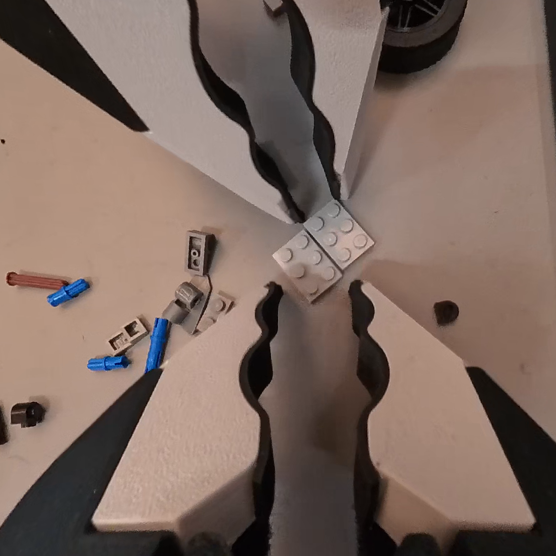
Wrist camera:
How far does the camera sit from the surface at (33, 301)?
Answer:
0.178m, roughly.
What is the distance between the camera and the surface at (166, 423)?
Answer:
The camera is 0.079m from the surface at (166, 423).
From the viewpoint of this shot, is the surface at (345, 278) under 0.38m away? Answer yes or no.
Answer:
yes
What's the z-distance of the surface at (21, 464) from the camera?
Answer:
About 0.164m.
